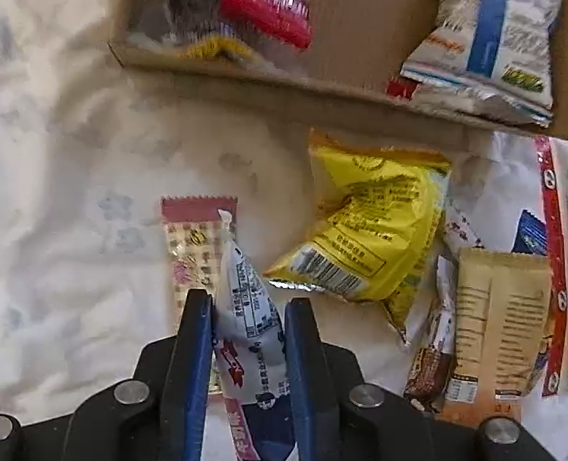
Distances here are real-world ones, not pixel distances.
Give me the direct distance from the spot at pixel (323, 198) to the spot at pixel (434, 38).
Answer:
~5.6 in
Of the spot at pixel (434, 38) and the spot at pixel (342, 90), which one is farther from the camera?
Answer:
the spot at pixel (434, 38)
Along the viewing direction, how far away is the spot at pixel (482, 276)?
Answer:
~9.4 in
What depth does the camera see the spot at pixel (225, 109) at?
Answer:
~9.3 in
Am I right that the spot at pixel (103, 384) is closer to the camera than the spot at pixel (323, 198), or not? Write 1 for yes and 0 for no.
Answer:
1
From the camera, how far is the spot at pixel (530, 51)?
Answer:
~9.4 in
